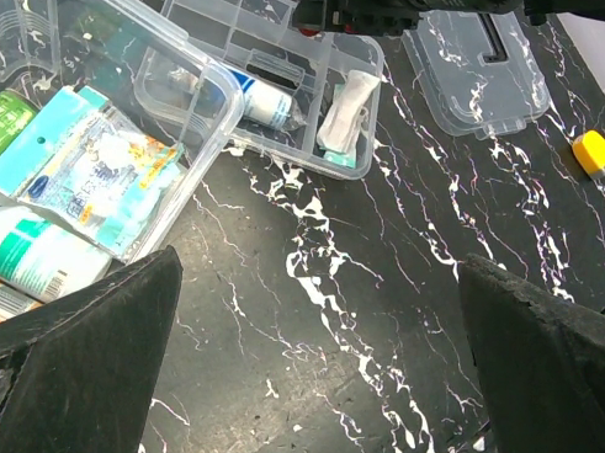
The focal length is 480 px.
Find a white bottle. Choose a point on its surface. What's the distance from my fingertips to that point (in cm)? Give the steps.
Where the fingertips would meet: pixel (316, 262), depth ≈ 14.9 cm
White bottle: pixel (15, 246), depth ≈ 27.9 cm
Ahead = object depth - fingertip depth = 27.9 - 14.9 = 13.0 cm
Right of the fingertips ≈ -17.7 cm
Down from the fingertips ≈ 0.8 cm
Straight-line distance = sqrt(ahead^2 + right^2 + down^2) = sqrt(13.0^2 + (-17.7)^2 + 0.8^2) = 22.0 cm
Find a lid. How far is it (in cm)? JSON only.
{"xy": [481, 78], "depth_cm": 56.3}
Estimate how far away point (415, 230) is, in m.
0.46
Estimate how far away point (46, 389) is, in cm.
7.8
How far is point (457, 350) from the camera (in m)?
0.44
